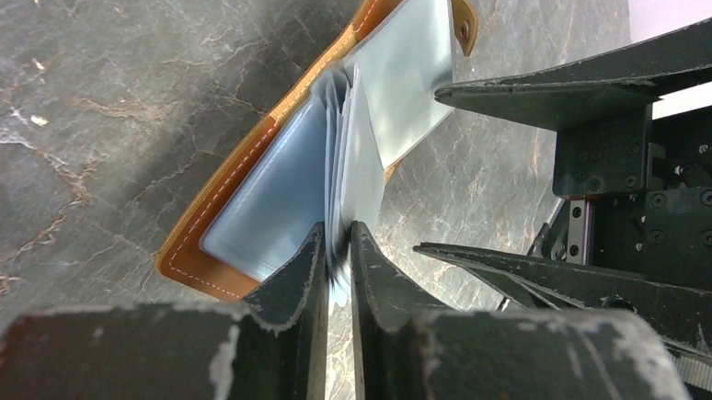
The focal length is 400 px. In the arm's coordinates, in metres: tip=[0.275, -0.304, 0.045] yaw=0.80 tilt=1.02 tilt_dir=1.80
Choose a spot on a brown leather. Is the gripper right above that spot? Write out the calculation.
Brown leather: pixel (188, 266)
Spot straight below the gripper: (283, 216)
Error right in the image ~ -0.050 m
Error up in the image ~ -0.008 m
Image right, in the arm's axes = (cos(yaw), sin(yaw)) = (cos(0.80), sin(0.80)) = (0.697, 0.717)
Image up, in the arm's axes = (-sin(yaw), cos(yaw)) = (-0.717, 0.697)
Move = error right * image right + error up * image up = -0.050 * (0.697, 0.717) + (-0.008) * (-0.717, 0.697) = (-0.029, -0.041) m
Goal = tip + move = (0.275, -0.304) + (-0.029, -0.041) = (0.246, -0.345) m
Distance to move = sqrt((-0.029)**2 + (-0.041)**2) = 0.050 m
Lined up (within 0.02 m)? 0.050 >= 0.02, so no
